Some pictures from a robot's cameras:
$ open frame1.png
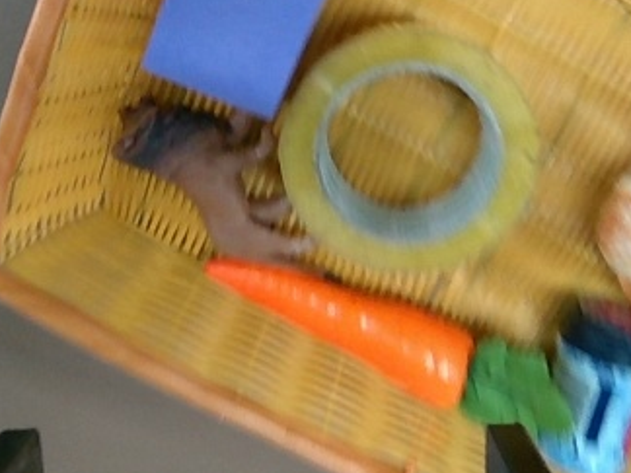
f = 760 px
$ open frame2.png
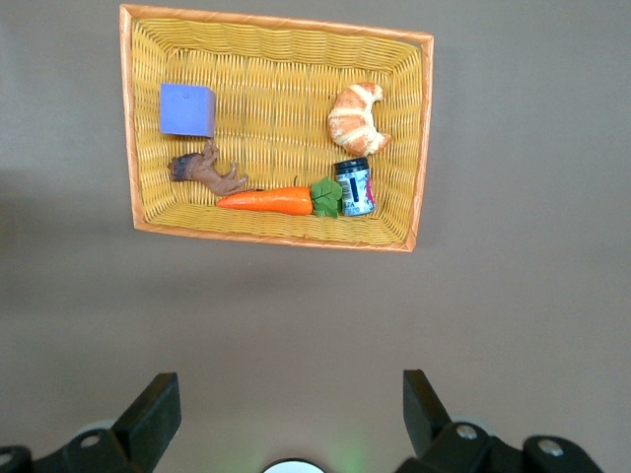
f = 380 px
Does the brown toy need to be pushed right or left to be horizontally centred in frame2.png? right
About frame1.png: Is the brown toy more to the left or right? left
